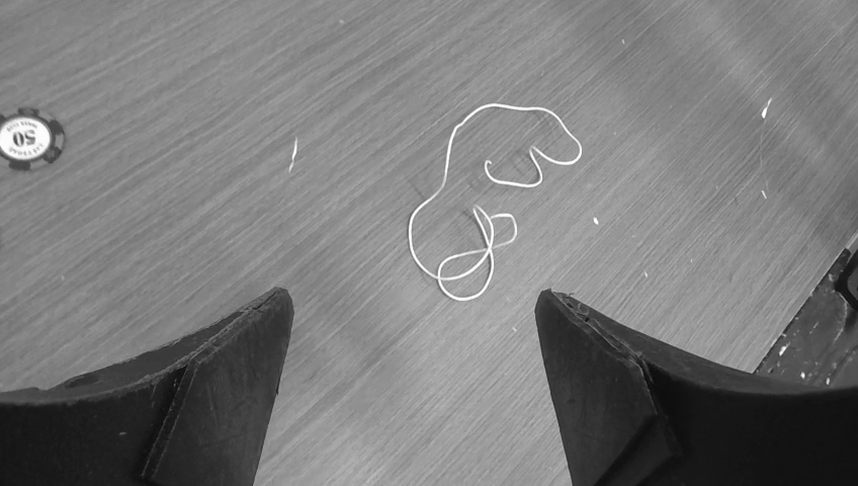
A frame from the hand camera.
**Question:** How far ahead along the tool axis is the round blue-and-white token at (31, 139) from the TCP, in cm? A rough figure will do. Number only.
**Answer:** 14

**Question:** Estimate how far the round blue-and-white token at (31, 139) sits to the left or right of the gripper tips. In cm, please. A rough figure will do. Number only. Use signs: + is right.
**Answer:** -24

